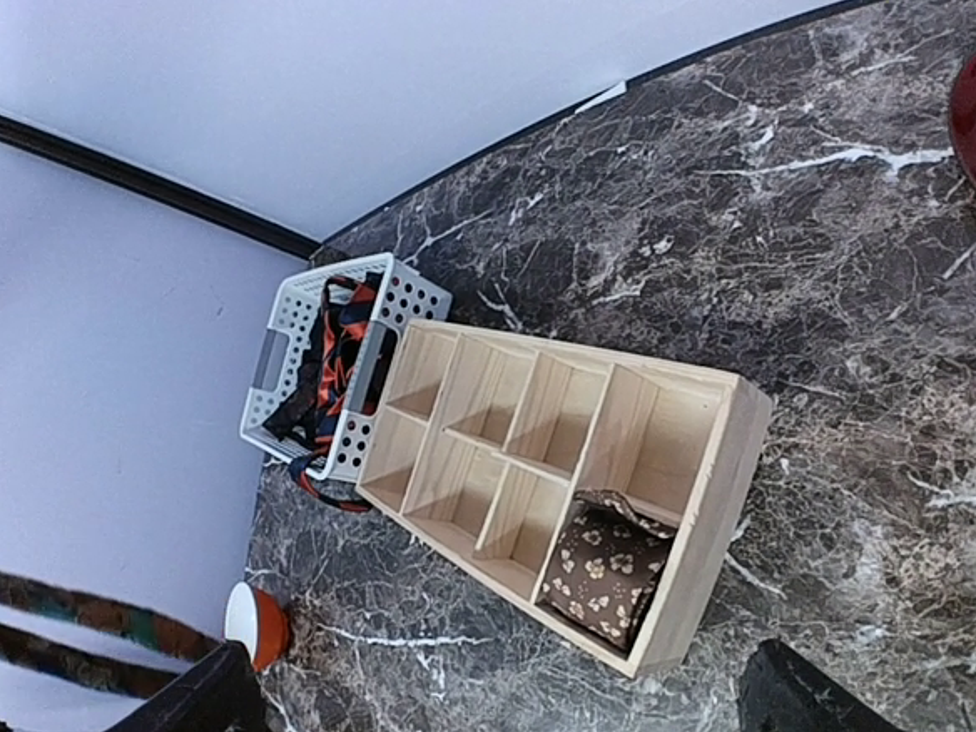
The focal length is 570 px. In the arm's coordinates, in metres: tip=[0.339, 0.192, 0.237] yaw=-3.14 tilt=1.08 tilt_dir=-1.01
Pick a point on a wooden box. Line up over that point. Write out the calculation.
Wooden box: at (508, 473)
Spot straight below the gripper: (821, 618)
Offset right in the image: about -0.183 m
Offset up in the image: about 0.108 m
Image right, in the arm's axes = (cos(yaw), sin(yaw)) = (cos(-3.14), sin(-3.14)) = (-1.000, -0.002)
Image up, in the arm's axes = (-sin(yaw), cos(yaw)) = (0.002, -1.000)
Move = offset right * image right + offset up * image up = -0.183 * (-1.000, -0.002) + 0.108 * (0.002, -1.000) = (0.183, -0.108) m
Goal = tip + move = (0.339, 0.192) + (0.183, -0.108) = (0.522, 0.084) m
Length of the move = sqrt(0.183^2 + (-0.108)^2) = 0.212 m
Already lined up (within 0.02 m)? 0.212 >= 0.02, so no
